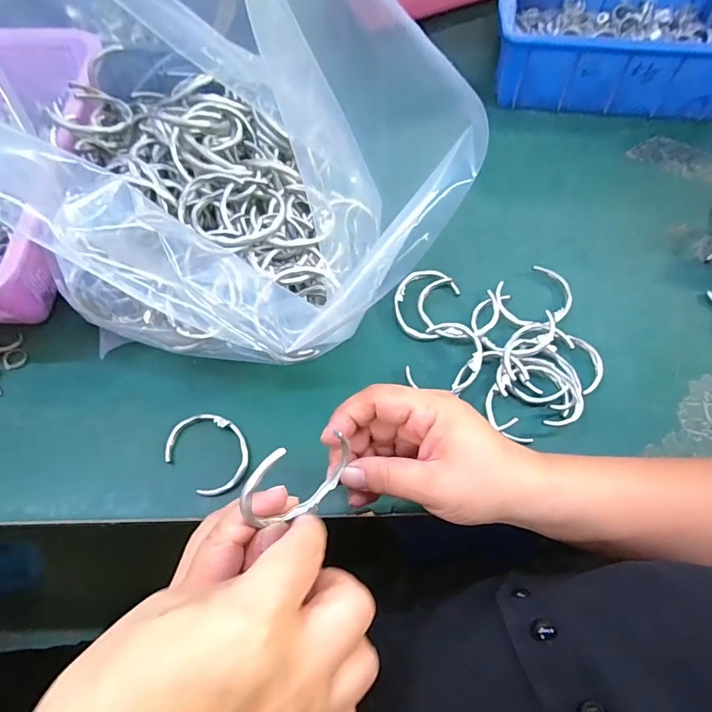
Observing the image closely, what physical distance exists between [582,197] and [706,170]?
0.120 meters

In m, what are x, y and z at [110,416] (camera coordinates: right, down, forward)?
(-0.194, 0.051, 0.359)

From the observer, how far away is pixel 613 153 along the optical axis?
0.465 meters

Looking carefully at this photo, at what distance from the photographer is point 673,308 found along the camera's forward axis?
38.0 centimetres

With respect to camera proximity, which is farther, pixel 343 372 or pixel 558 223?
pixel 558 223

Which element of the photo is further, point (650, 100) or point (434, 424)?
point (650, 100)

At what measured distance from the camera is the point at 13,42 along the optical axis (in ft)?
1.531

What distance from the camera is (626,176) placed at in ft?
1.470

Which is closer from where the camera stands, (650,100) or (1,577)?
(650,100)

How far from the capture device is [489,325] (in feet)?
1.212

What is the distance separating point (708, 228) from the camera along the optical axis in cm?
42.0

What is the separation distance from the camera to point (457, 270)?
1.351 feet

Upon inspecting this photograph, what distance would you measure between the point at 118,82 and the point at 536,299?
17.81 inches

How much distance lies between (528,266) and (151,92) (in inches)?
15.35

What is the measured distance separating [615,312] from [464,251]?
142mm

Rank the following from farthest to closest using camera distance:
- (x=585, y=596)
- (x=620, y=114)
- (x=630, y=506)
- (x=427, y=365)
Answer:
(x=620, y=114), (x=427, y=365), (x=630, y=506), (x=585, y=596)

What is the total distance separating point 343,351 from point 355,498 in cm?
15.1

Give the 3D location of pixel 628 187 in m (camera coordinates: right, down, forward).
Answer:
(0.264, -0.158, 0.441)

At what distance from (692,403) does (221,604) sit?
1.208 feet

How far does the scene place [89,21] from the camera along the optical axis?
0.560 m

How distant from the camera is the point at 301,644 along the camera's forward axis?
0.146 meters

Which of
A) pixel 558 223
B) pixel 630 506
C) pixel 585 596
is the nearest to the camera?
pixel 585 596

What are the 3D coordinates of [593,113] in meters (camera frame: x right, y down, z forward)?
(0.246, -0.244, 0.481)
